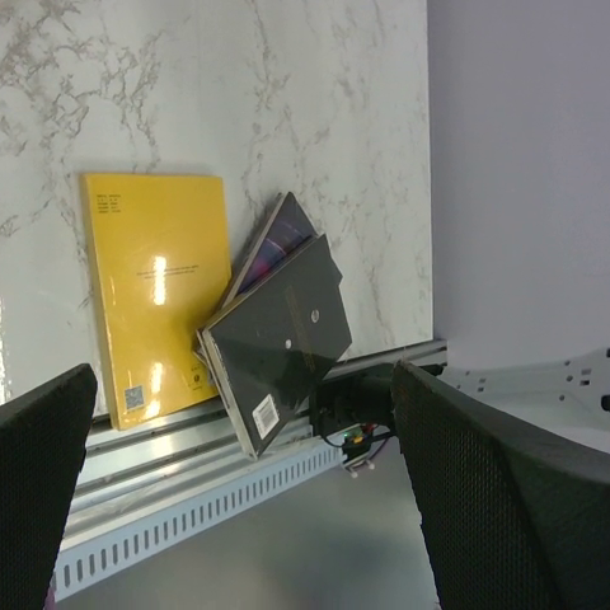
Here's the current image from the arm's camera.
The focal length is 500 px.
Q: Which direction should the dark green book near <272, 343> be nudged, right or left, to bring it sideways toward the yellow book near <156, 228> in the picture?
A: left
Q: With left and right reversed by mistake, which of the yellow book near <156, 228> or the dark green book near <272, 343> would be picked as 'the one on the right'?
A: the yellow book
